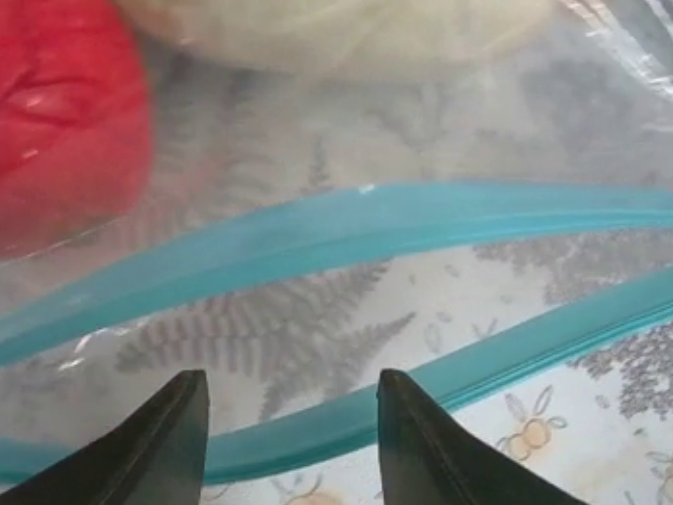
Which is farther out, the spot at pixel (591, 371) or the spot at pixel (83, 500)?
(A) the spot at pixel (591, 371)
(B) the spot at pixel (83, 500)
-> A
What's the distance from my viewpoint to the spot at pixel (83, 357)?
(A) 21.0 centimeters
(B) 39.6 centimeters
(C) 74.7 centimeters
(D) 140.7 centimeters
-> A
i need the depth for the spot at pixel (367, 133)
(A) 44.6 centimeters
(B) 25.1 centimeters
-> B
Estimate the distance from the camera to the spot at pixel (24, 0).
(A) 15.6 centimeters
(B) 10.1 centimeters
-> A
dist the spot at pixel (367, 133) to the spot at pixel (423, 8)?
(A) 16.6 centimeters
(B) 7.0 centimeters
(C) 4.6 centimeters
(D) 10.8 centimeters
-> B
